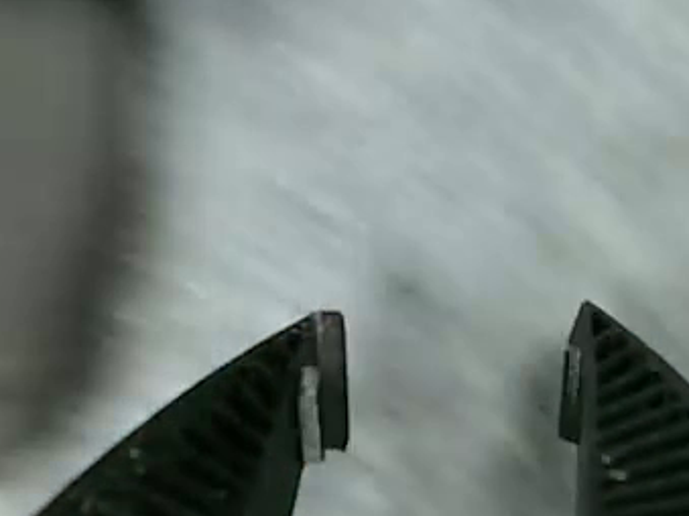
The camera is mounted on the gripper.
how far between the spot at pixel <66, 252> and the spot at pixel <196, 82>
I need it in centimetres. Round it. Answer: approximately 3 centimetres
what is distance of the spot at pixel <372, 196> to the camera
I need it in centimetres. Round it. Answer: approximately 14 centimetres
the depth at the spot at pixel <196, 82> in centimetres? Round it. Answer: approximately 14 centimetres
